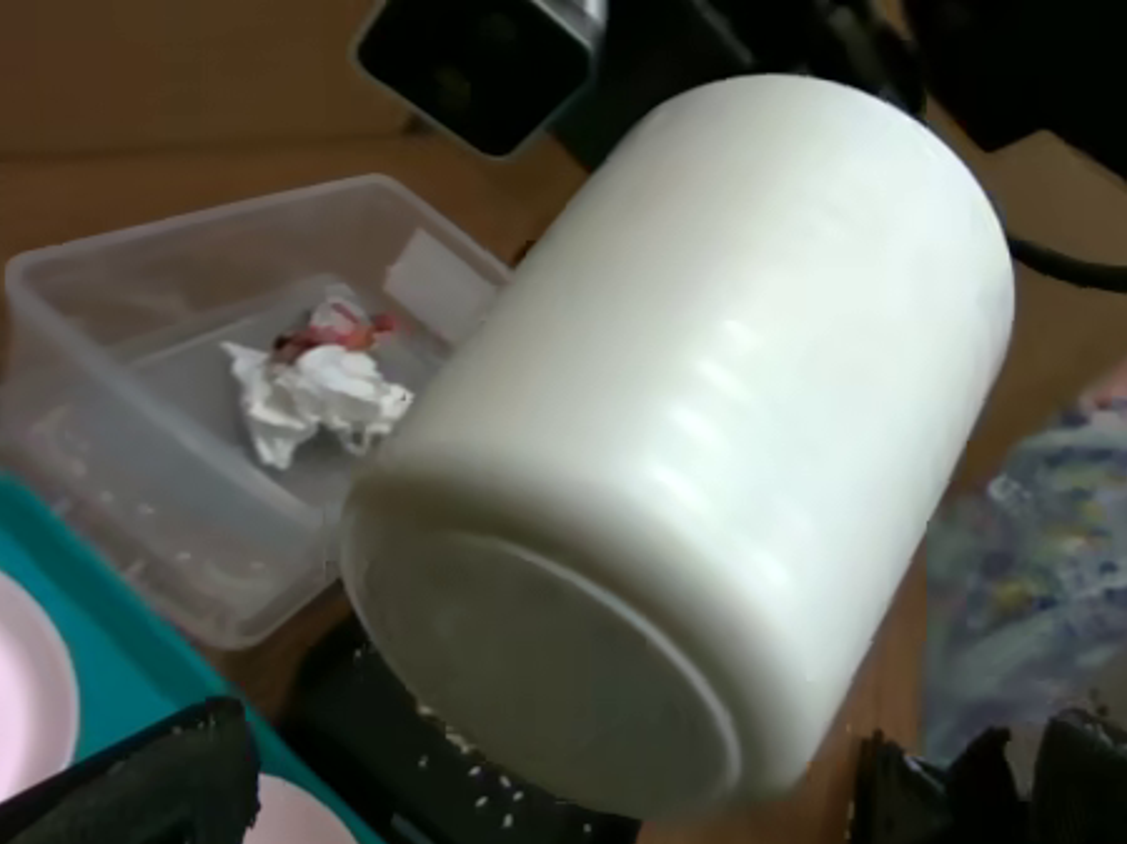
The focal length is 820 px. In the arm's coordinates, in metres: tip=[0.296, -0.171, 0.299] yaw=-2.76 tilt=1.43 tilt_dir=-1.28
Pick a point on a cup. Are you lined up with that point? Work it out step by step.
Cup: at (697, 427)
Going straight down, the gripper lands at: (641, 742)
Error right in the picture: about -0.016 m (measured in the arm's xy plane; from this camera angle, the point appears right of the landing spot)
Error up in the picture: about 0.012 m
Picture right, in the arm's axes = (cos(yaw), sin(yaw)) = (cos(-2.76), sin(-2.76)) = (-0.928, -0.372)
Picture up, in the arm's axes = (-sin(yaw), cos(yaw)) = (0.372, -0.928)
Move = error right * picture right + error up * picture up = -0.016 * (-0.928, -0.372) + 0.012 * (0.372, -0.928) = (0.019, -0.005) m
Target = tip + move = (0.296, -0.171) + (0.019, -0.005) = (0.315, -0.176) m
Length of the move = sqrt(0.019^2 + (-0.005)^2) = 0.01965 m
Lined up (within 0.02 m)? 0.01965 < 0.02, so yes
